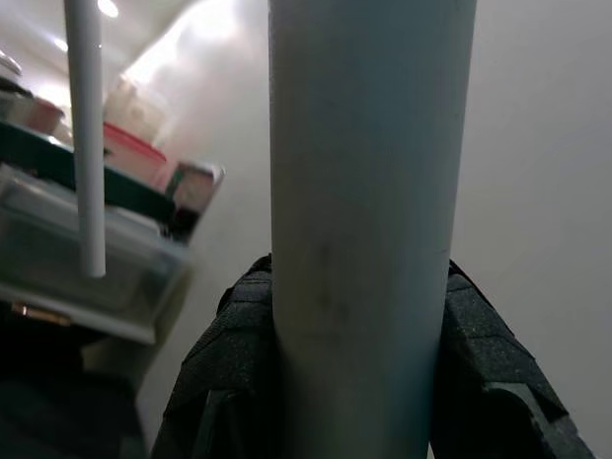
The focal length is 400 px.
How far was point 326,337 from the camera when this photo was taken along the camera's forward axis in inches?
2.45

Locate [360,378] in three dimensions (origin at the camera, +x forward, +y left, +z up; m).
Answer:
(0.063, -0.009, -0.024)

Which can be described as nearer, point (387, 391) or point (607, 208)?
point (387, 391)

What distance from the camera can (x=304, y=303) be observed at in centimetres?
6.2

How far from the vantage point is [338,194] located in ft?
0.19

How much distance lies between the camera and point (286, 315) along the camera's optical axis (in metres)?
0.07

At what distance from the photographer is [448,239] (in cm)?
6.3

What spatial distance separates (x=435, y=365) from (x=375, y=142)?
0.04 metres

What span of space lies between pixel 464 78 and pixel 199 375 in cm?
6.1

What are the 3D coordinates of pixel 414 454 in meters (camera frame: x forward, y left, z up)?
(0.069, -0.019, -0.039)

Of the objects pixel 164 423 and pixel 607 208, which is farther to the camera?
pixel 607 208

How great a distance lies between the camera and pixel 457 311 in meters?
0.07

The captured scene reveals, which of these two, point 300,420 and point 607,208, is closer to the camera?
point 300,420

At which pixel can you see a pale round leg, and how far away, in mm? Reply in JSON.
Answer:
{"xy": [371, 192], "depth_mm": 57}

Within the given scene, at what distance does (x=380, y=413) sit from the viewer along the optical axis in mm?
65

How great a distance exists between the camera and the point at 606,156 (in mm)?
244

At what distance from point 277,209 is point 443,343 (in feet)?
0.12

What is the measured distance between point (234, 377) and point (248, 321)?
12 millimetres
